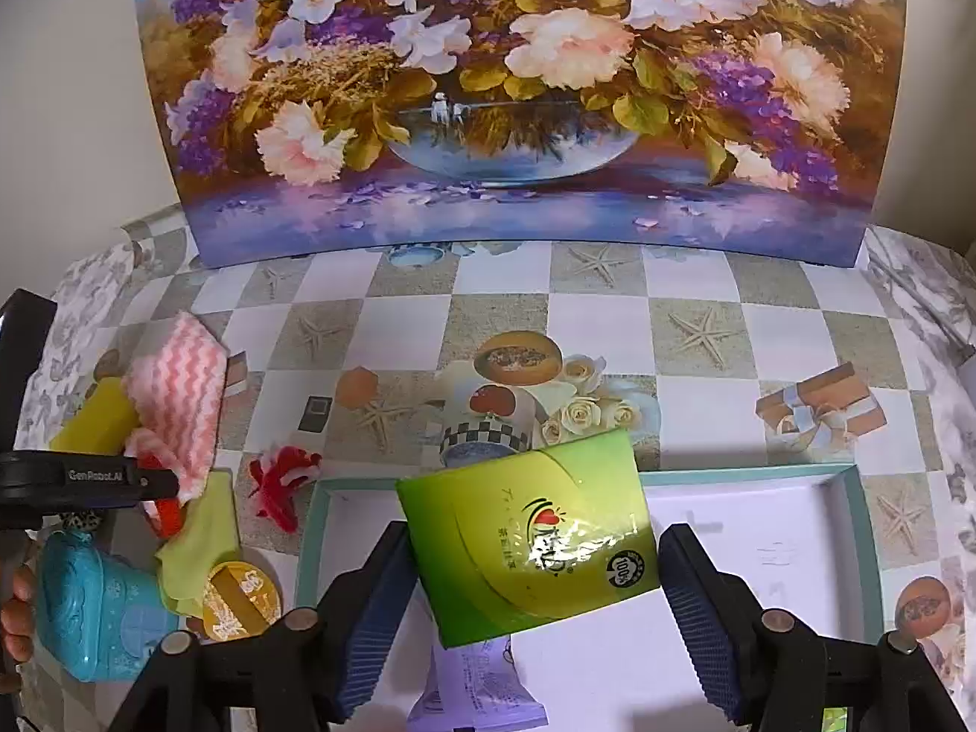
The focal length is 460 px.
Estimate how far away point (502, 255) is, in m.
0.32
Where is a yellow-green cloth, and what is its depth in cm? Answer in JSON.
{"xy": [209, 540], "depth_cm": 22.4}
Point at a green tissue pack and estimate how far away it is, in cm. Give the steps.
Pixel: (527, 540)
Edges: (418, 566), (646, 508)
Size in the image = sqrt((646 - 418)**2 + (566 - 508)**2) = 235 px
True size ~ 5.8 cm
Depth = focal length * true size / size in the image = 460 * 5.8 / 235 = 11.4 cm
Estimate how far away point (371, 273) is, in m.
0.32
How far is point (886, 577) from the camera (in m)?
0.20
